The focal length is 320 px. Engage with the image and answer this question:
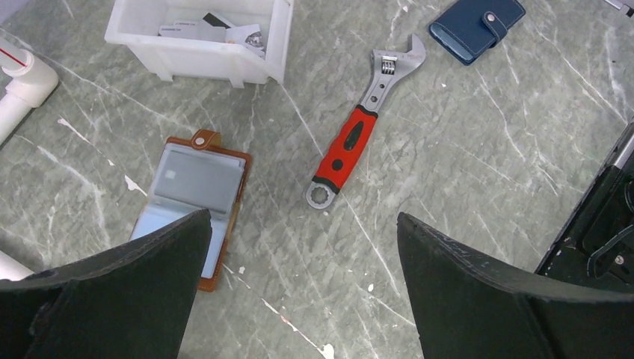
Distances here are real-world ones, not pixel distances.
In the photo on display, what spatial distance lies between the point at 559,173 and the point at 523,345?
1.376 ft

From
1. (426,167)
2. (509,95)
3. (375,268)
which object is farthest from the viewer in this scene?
(509,95)

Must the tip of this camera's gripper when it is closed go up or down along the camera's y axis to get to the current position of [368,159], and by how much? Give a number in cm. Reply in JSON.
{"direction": "up", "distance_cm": 4.4}

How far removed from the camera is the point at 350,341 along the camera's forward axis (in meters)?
0.340

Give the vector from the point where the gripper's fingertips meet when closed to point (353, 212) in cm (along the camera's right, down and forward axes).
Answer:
(4.9, 1.8, 22.2)

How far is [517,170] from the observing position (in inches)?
15.30

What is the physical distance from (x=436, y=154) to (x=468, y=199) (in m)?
0.064

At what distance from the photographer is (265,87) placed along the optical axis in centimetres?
40.4

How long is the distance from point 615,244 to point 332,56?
15.69 inches

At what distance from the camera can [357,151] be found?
1.225 ft

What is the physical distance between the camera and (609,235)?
36.7cm

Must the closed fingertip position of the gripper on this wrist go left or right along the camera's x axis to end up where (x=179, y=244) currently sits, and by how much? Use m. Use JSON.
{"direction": "left", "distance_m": 0.043}

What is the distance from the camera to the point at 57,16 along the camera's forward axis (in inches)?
16.51

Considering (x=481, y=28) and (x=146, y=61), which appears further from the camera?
(x=481, y=28)

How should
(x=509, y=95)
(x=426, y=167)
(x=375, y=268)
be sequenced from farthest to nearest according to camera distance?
1. (x=509, y=95)
2. (x=426, y=167)
3. (x=375, y=268)

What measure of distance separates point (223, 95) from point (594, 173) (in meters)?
0.467

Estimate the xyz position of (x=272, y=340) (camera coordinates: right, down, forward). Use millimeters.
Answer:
(-46, 168, 339)

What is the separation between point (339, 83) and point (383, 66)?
0.058 m

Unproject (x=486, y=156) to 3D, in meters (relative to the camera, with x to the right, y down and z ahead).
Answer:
(0.207, -0.030, 0.391)

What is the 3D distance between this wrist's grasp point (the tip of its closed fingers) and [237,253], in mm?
232

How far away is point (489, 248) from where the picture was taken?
1.202 feet

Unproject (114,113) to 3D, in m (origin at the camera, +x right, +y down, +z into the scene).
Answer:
(-0.247, -0.083, 0.391)

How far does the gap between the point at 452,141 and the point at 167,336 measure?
37.4 centimetres

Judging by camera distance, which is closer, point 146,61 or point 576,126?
point 146,61

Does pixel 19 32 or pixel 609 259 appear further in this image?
pixel 19 32

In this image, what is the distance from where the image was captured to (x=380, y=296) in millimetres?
351

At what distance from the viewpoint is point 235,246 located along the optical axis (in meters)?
0.360
